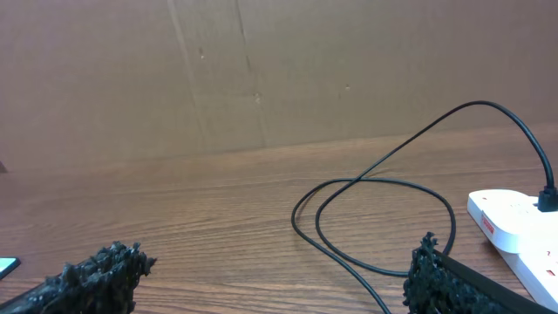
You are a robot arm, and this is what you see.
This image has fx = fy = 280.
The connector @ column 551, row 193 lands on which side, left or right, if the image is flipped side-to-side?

left

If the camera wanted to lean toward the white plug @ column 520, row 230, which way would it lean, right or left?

right

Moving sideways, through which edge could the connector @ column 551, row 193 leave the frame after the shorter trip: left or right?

right

